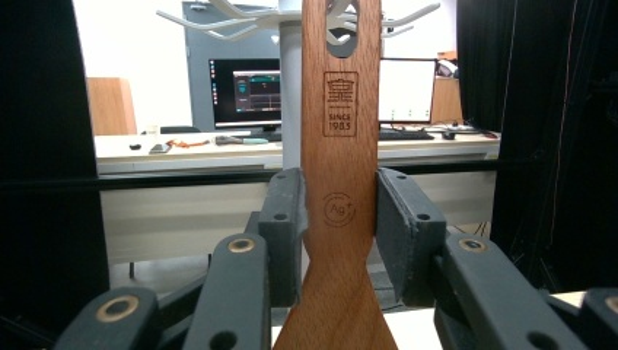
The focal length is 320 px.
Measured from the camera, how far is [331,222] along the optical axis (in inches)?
3.68

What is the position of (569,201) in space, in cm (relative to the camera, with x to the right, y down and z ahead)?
(112.6, 11.5, 135.8)

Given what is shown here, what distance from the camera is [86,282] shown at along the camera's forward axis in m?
1.080

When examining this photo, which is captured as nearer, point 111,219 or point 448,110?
point 111,219

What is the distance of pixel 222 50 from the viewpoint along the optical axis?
12.268 ft

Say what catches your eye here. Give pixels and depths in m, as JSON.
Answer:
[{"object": "spatula", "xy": [338, 131], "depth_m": 0.092}]

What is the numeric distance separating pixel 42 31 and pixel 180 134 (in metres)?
0.888

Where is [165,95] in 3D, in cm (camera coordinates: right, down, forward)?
(-177.9, -98.7, 389.9)

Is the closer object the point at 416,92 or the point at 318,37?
the point at 318,37

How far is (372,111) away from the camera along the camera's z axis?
0.302ft

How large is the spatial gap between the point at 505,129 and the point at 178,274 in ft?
5.647

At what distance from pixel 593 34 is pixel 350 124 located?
158.7cm

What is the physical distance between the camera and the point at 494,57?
1.966 metres

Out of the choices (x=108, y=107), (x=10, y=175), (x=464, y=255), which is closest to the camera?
(x=464, y=255)

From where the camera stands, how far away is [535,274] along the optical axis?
1449 mm

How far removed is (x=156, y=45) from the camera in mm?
3735

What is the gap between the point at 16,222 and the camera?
0.992 m

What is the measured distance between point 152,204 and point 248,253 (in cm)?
151.5
